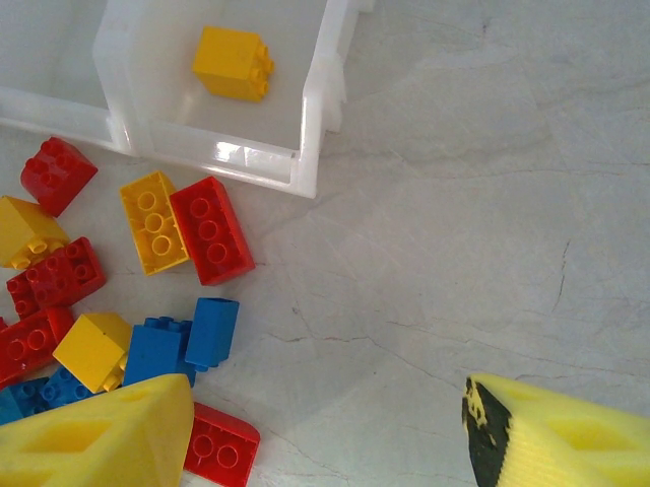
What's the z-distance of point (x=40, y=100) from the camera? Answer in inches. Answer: 10.1 inches.
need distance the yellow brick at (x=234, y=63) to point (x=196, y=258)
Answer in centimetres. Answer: 12.5 centimetres.
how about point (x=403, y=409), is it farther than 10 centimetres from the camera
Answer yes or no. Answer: Yes.
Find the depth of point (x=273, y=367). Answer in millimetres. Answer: 258 millimetres.
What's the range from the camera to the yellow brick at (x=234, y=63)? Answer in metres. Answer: 0.250 metres.
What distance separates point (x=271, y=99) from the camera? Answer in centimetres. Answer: 27.8 centimetres.
